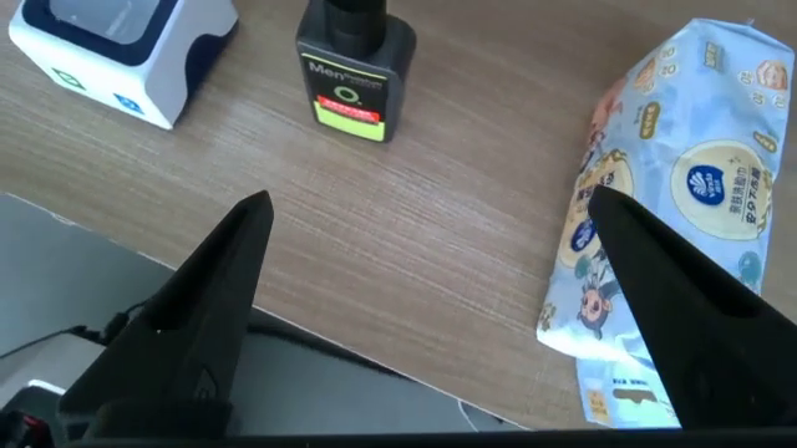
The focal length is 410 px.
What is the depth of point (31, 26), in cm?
25.4
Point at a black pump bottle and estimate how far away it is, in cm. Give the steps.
Pixel: (353, 81)
Edges: (296, 51), (406, 77)
Size in pixels = sqrt((406 - 296)**2 + (77 - 51)**2) = 113 px
Real size ~ 6.5 cm
Depth = focal length * real size / size in pixels = 410 * 6.5 / 113 = 23.6 cm
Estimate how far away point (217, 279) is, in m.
0.08
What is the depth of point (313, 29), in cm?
22.5
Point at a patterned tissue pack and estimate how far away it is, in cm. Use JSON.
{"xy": [679, 213], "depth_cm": 22.5}
